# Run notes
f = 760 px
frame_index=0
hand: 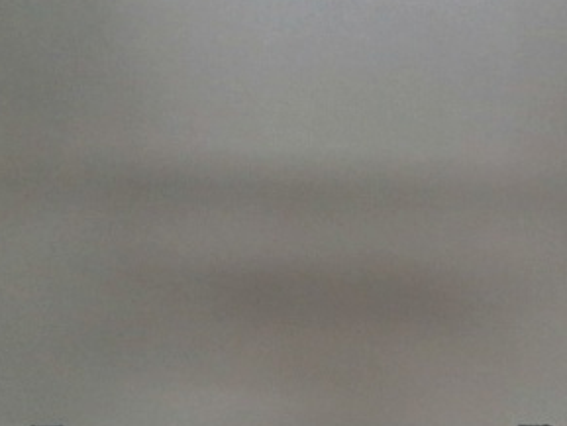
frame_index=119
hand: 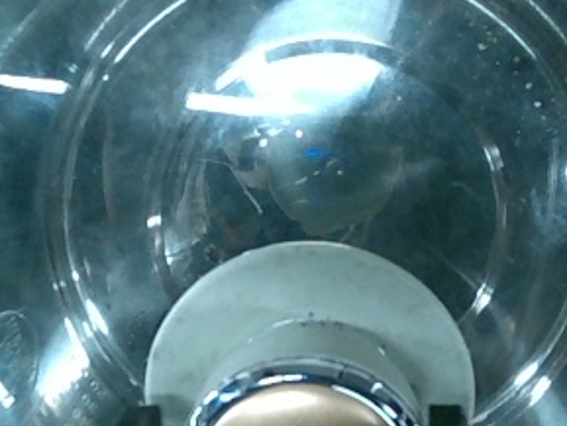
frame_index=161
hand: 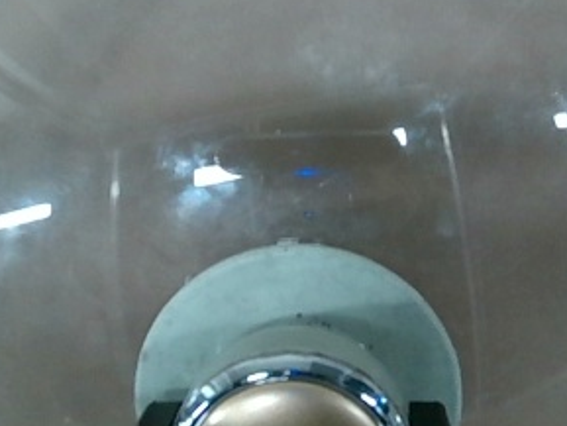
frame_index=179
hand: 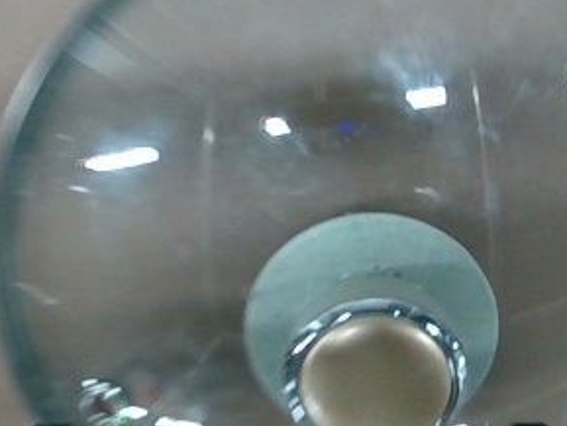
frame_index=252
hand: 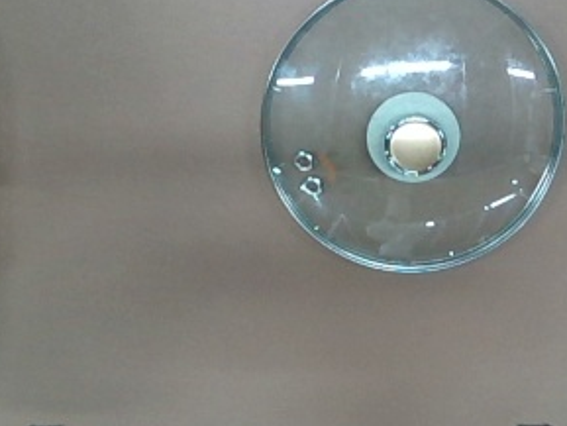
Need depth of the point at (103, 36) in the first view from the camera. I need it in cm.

From where the picture was taken, the point at (103, 36) in the first view is about 57.7cm away.

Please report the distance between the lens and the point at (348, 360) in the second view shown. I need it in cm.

The depth of the point at (348, 360) in the second view shown is 14.5cm.

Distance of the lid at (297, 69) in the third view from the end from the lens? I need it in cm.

The distance from the camera to the lid at (297, 69) in the third view from the end comes out to 23.3cm.

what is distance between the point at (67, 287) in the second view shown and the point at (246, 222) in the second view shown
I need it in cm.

The direct distance between the point at (67, 287) in the second view shown and the point at (246, 222) in the second view shown works out to 5.5cm.

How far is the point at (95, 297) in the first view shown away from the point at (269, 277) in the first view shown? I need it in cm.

The distance from the point at (95, 297) in the first view shown to the point at (269, 277) in the first view shown is 14.3cm.

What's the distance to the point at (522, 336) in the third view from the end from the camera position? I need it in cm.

The point at (522, 336) in the third view from the end sits 24.0cm from the camera.

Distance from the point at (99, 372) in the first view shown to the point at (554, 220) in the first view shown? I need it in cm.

From the point at (554, 220) in the first view shown to the point at (99, 372) in the first view shown it is 38.9cm.

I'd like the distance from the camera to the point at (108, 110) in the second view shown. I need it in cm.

By my estimate, the point at (108, 110) in the second view shown is 21.6cm from the camera.

